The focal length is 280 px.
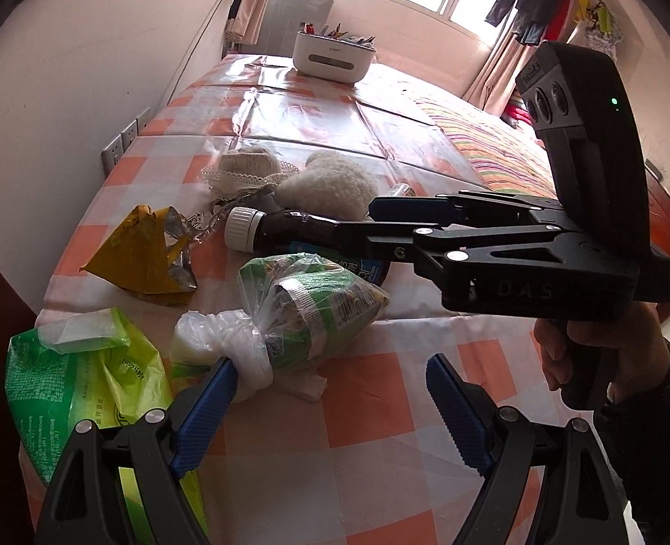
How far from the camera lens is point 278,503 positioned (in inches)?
4.15

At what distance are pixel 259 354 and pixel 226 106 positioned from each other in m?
0.406

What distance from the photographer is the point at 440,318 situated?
0.212m

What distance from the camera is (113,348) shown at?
4.01 inches

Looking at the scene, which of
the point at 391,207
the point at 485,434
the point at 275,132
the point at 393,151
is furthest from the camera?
the point at 393,151

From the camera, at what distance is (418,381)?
0.173 m

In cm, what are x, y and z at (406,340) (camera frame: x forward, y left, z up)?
(19.1, -5.1, -4.9)

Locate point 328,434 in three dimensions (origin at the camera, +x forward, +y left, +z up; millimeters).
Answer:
(137, 3, -91)

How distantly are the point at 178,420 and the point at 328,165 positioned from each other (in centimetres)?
20.7

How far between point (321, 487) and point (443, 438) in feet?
0.284

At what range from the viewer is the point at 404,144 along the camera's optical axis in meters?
0.428

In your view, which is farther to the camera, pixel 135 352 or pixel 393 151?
pixel 393 151

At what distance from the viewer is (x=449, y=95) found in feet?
3.553

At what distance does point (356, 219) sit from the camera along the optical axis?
21.8cm

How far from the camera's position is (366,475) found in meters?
0.127

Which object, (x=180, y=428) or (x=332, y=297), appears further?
(x=332, y=297)

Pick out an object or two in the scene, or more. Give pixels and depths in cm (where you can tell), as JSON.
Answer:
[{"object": "checked table", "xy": [377, 429], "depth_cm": 14.6}, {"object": "yellow foil wrapper", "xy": [146, 257], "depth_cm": 13.4}, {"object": "green plastic bag", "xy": [82, 384]}, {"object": "white organizer box", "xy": [334, 59], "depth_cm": 53.4}, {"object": "striped bed", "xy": [500, 148], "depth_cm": 69.2}]

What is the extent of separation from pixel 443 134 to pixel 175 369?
650 millimetres
